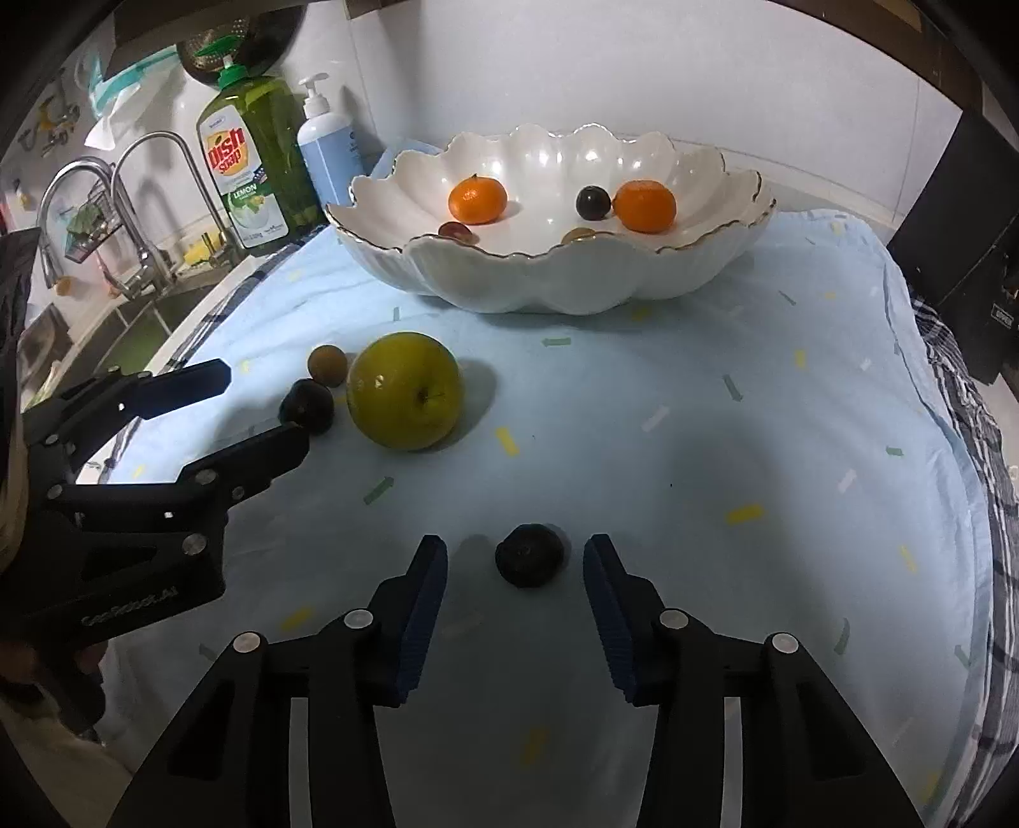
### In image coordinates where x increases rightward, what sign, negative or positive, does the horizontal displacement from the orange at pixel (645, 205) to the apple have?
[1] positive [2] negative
2

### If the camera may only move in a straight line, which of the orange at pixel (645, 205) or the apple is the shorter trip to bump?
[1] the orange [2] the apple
2

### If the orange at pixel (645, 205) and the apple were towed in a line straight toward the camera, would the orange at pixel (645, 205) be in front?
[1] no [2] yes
1

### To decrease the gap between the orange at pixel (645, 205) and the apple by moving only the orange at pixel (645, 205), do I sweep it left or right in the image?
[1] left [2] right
1

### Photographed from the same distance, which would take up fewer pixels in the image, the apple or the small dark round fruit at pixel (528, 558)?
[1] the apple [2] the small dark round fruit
2

